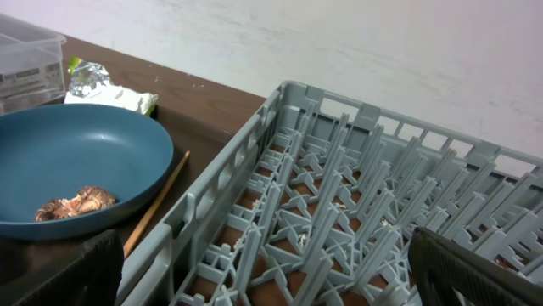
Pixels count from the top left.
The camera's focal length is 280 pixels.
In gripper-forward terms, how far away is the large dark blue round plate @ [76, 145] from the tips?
Roughly 0.248m.
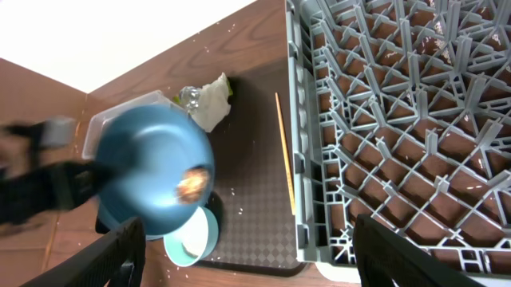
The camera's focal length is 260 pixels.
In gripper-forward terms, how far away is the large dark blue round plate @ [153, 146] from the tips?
Roughly 0.313m.
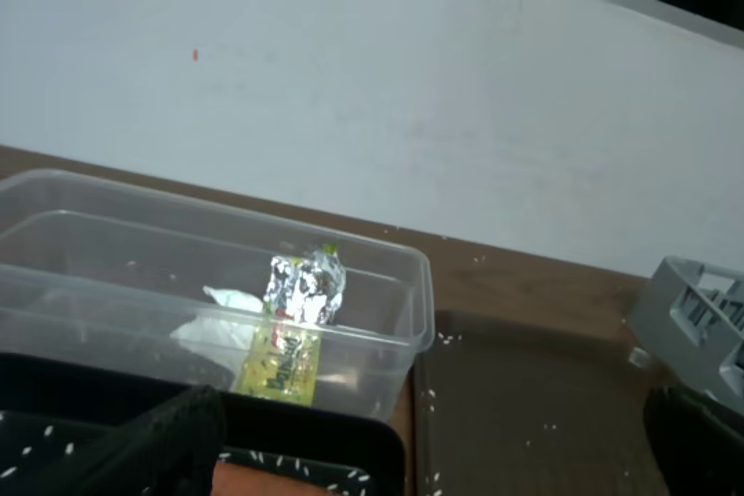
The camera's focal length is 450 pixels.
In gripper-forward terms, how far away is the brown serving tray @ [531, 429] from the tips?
Roughly 0.204m.
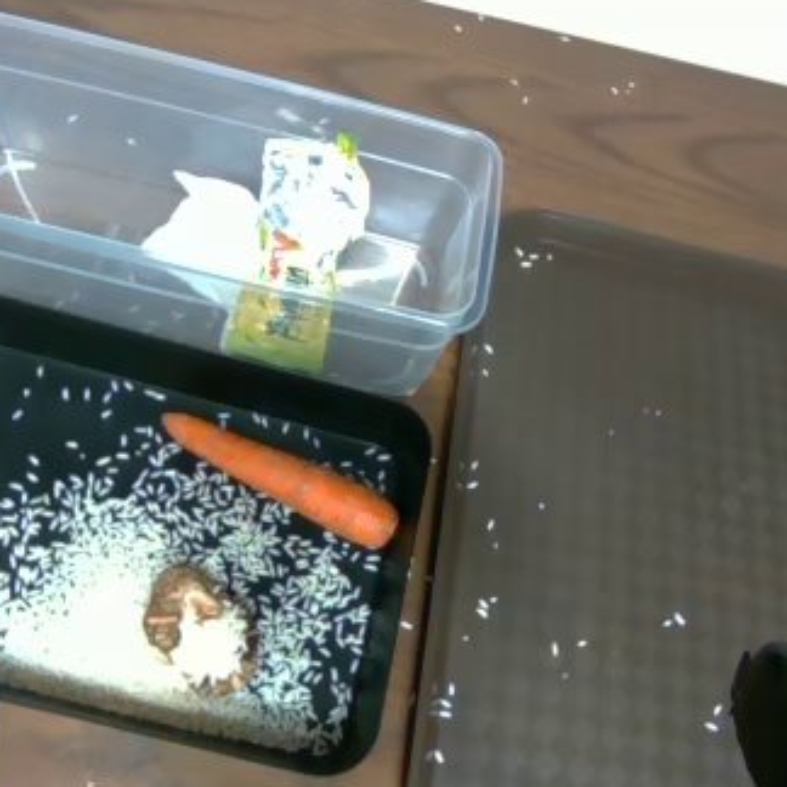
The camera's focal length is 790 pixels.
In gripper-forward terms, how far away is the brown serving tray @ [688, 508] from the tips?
Roughly 0.317m.
